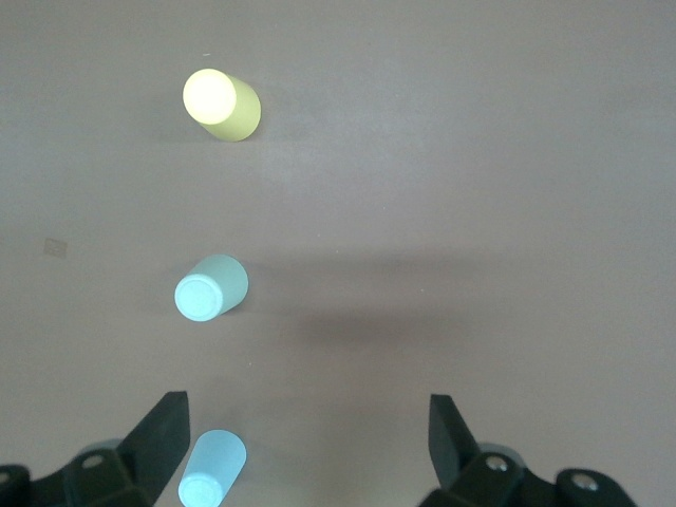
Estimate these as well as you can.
Input: Where would you grab the yellow cup seen at <219, 100>, its right or left side, to pull it in toward the middle of the image? Format: JSON
Output: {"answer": "right"}
Input: If a banner gradually covered the image from the bottom up, which of the mint cup seen at <214, 285> or the yellow cup seen at <219, 100> would be hidden first? Format: JSON
Output: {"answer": "the mint cup"}
Input: Turn this picture through a half turn: is the mint cup seen at <214, 285> then on the right or left of it? Format: JSON
Output: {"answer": "right"}
